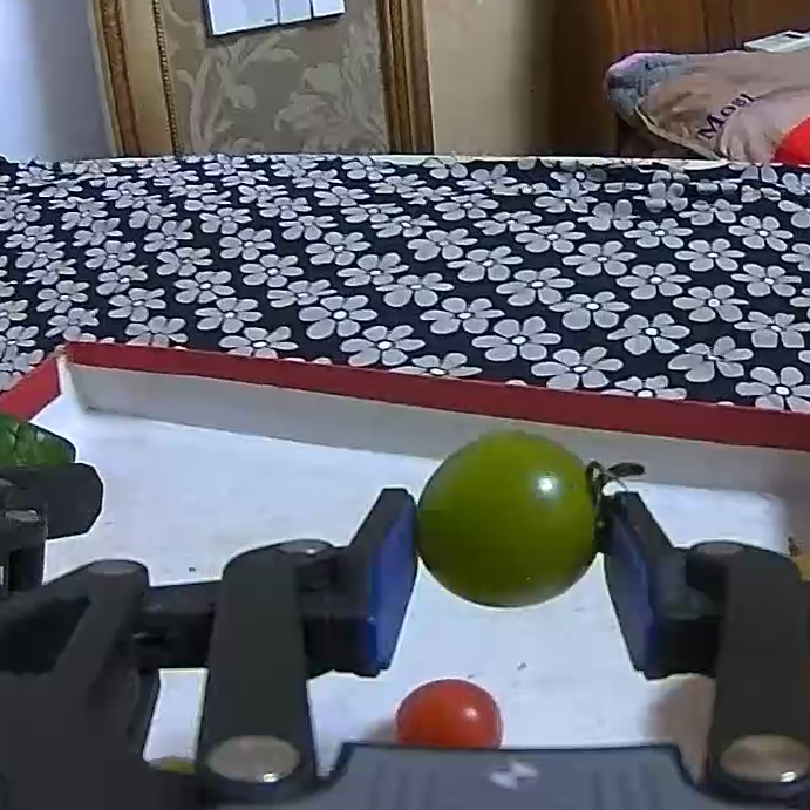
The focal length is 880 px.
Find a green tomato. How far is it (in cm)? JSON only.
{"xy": [506, 514], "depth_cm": 13.1}
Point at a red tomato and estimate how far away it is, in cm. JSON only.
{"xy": [448, 714], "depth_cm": 20.1}
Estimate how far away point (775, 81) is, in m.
1.105
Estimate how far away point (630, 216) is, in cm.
52.9
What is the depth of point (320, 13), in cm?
103.0
